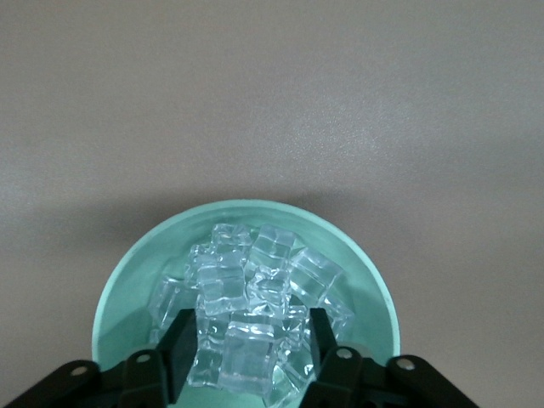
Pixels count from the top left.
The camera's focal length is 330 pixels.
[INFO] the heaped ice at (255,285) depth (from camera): 16.2 centimeters
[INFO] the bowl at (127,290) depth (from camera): 15.2 centimeters
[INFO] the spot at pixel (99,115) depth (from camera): 18.7 centimeters
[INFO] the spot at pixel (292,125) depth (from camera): 18.8 centimeters
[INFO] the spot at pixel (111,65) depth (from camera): 18.5 centimeters
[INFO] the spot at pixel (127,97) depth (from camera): 18.6 centimeters
